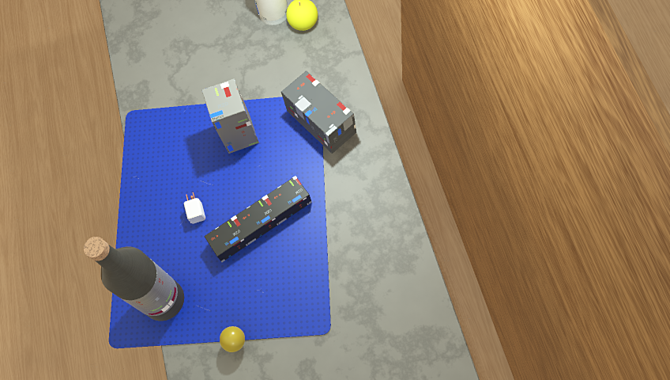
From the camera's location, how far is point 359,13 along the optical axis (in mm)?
2409

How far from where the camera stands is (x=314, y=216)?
1.295m

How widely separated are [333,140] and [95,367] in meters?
1.160

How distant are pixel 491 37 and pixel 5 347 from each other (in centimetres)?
166.4

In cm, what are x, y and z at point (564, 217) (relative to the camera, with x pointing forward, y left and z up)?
(110.8, -35.7, -4.2)

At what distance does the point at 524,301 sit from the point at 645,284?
0.666m

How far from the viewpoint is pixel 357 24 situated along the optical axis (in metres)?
2.392

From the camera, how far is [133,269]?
1061 millimetres

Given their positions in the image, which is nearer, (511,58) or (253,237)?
(511,58)

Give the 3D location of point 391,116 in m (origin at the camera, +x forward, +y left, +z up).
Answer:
(2.246, -0.178, 0.230)

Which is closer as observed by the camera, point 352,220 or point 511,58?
point 511,58

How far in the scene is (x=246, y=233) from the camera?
4.117ft

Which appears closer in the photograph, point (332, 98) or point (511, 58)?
point (511, 58)

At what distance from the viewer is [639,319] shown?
3.055 feet

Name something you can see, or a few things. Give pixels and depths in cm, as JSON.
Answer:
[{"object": "ball", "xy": [232, 339], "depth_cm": 118.0}, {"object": "plug", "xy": [194, 210], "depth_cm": 128.9}]

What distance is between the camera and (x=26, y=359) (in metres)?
2.058

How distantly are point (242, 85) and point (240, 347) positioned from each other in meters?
0.523

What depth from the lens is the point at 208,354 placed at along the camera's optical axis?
121.9cm
